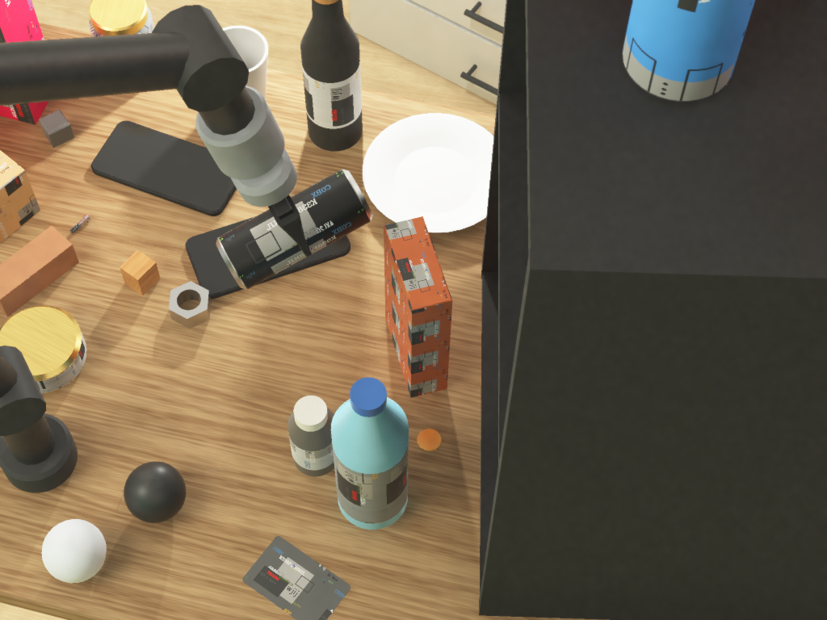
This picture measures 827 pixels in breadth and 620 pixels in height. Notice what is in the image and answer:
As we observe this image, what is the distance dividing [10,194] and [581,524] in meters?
0.70

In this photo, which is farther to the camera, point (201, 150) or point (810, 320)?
point (201, 150)

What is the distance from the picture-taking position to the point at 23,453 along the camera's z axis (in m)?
1.28

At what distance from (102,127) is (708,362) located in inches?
35.48

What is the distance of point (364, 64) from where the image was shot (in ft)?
8.62

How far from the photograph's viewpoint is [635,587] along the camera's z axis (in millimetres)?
1193

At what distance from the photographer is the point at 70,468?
1.33 meters

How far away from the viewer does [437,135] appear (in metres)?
1.53

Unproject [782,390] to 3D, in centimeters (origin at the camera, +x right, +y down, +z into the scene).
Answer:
(23.0, 5.0, 87.7)

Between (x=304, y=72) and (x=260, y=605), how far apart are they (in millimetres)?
541

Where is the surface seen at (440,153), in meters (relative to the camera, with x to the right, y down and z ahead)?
(0.029, -0.170, 1.527)

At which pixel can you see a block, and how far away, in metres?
(140, 272), 1.416 metres

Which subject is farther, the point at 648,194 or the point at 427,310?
the point at 427,310

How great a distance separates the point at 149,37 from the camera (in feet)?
3.28

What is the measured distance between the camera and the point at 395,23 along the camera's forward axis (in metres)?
2.56

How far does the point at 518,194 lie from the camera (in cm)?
114.0

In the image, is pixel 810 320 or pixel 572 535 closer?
pixel 810 320

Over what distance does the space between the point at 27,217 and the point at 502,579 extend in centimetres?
65.0

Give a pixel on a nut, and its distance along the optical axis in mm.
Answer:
(185, 295), 1426 mm
